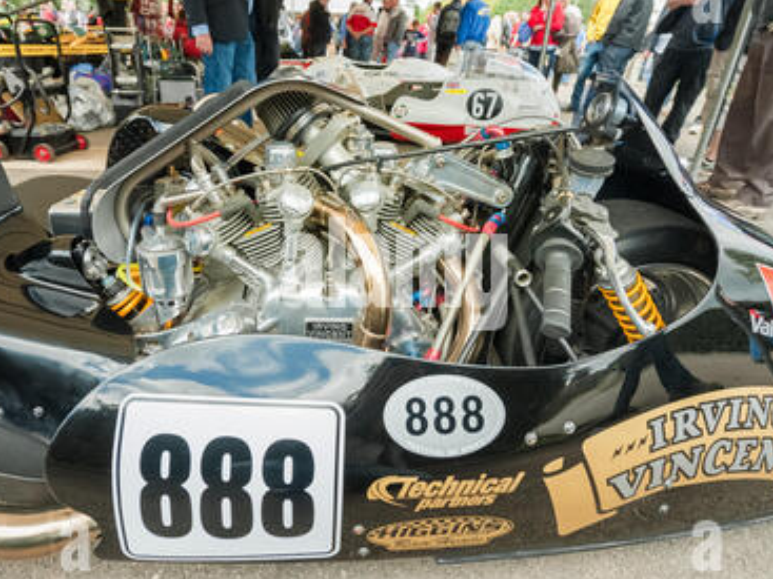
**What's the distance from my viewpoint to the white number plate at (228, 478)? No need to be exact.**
approximately 40 in

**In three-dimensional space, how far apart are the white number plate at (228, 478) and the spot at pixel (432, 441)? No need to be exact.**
approximately 13 in

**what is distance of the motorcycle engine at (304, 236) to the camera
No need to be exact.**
approximately 49 in

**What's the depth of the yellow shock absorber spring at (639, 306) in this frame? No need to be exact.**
approximately 43 in

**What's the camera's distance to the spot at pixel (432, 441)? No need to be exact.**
approximately 41 in

